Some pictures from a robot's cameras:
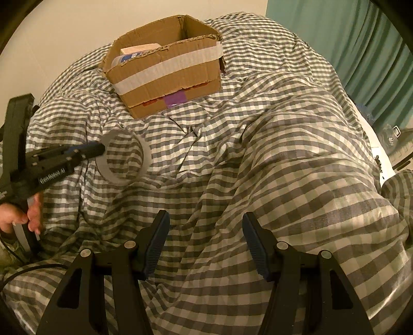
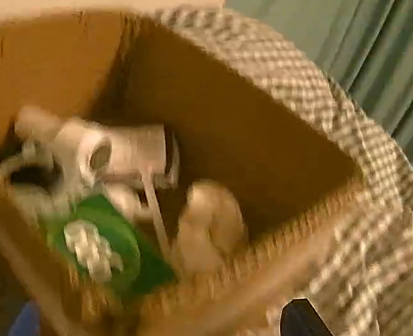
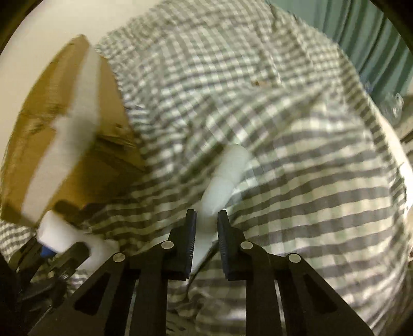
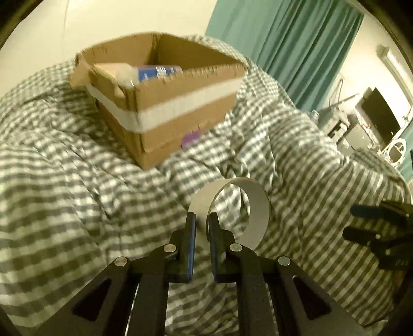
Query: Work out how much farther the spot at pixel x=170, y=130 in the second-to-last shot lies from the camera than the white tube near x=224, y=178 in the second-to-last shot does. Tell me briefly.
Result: Roughly 7 centimeters.
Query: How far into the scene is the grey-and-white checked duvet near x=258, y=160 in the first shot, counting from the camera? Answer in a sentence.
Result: Its depth is about 20 centimeters.
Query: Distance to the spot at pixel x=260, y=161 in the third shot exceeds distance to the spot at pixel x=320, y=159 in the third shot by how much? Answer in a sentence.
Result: The spot at pixel x=260, y=161 in the third shot is 3 centimeters farther back.
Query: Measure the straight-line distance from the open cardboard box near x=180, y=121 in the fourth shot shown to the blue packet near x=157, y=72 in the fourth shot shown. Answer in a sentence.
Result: It's about 8 centimeters.
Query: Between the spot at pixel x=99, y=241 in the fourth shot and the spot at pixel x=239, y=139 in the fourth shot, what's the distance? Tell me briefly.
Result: About 33 centimeters apart.
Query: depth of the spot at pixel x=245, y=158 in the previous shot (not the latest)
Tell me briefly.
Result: Roughly 13 centimeters from the viewpoint.
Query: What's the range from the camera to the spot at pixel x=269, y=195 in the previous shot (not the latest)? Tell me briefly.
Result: Roughly 12 centimeters.
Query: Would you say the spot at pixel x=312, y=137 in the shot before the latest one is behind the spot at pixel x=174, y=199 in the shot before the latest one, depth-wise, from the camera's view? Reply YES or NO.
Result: NO
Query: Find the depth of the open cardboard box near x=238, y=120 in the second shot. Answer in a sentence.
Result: It's roughly 36 centimeters from the lens.
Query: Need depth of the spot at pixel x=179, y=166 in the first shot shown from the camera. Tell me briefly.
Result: About 27 centimeters.
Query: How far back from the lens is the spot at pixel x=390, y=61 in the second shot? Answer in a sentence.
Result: The depth is 207 centimeters.
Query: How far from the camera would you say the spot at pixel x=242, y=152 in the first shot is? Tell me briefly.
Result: Approximately 24 centimeters.
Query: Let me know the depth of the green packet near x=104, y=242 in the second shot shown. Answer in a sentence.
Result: The depth is 27 centimeters.
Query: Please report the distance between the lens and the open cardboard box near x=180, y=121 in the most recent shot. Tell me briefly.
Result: Estimated at 22 centimeters.
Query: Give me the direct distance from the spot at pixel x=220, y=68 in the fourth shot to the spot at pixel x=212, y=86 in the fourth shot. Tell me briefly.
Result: Roughly 3 centimeters in a straight line.
